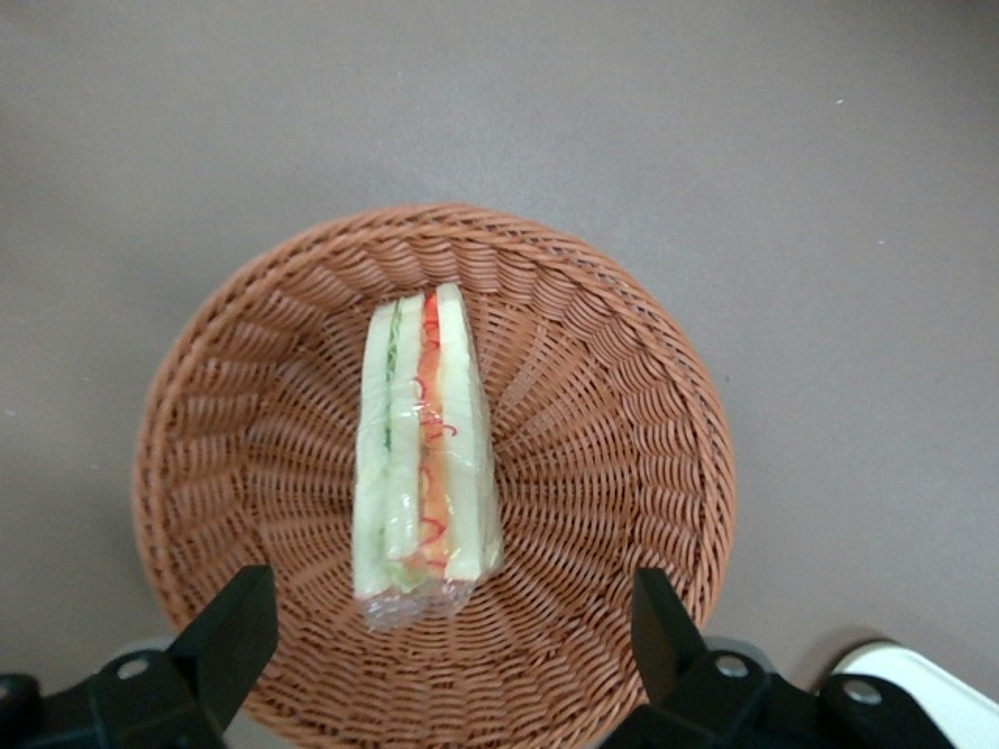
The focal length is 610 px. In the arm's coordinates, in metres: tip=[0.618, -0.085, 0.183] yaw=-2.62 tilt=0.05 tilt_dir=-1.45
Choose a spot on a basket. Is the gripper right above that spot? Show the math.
Basket: at (615, 482)
Going straight down, the gripper lands at: (468, 490)
Gap right in the picture ≈ 0.078 m
Gap up in the picture ≈ -0.025 m
Picture right, in the arm's axes = (cos(yaw), sin(yaw)) = (cos(-2.62), sin(-2.62)) = (-0.867, -0.498)
Picture up, in the arm's axes = (-sin(yaw), cos(yaw)) = (0.498, -0.867)
Move = gap right × picture right + gap up × picture up = 0.078 × (-0.867, -0.498) + (-0.025) × (0.498, -0.867) = (-0.080, -0.017) m
Target = tip + move = (0.618, -0.085) + (-0.080, -0.017) = (0.538, -0.102) m
Length of the move = √((-0.080)² + (-0.017)²) = 0.082 m
Lined up (within 0.02 m)? 0.082 ≥ 0.02, so no
